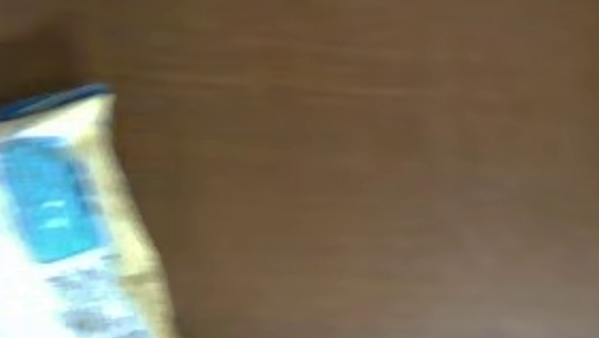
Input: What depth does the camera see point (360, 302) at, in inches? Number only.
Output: 15.6
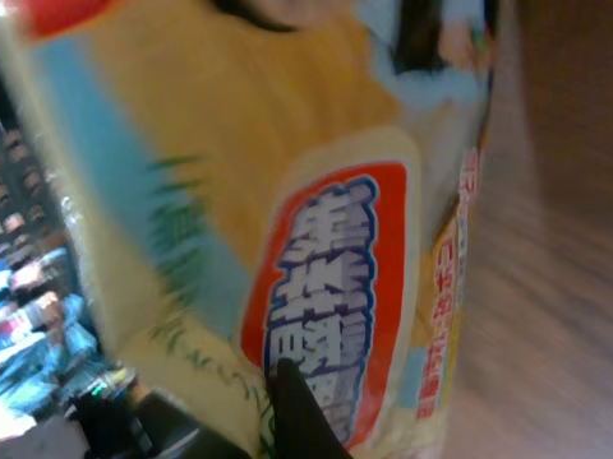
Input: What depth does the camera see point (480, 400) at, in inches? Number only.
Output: 7.4
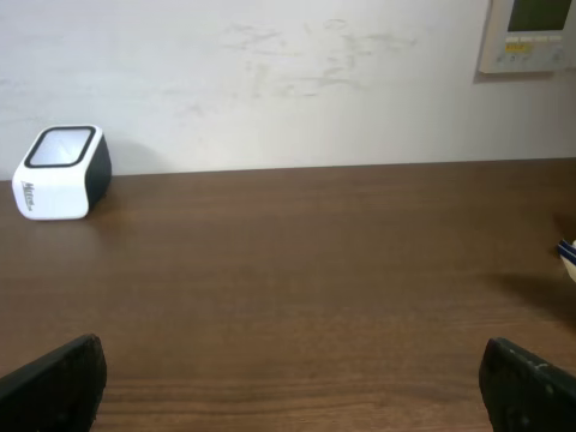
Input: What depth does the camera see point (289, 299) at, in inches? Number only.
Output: 14.3
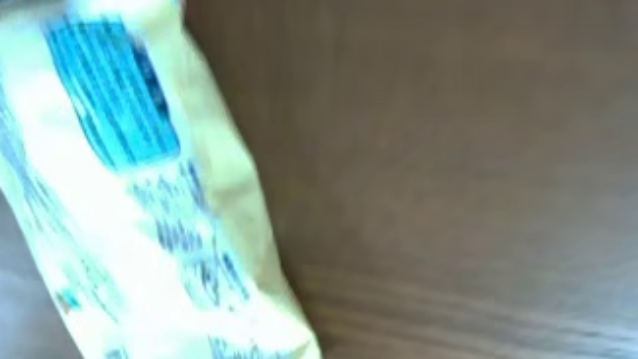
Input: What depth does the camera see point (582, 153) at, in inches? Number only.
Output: 10.0
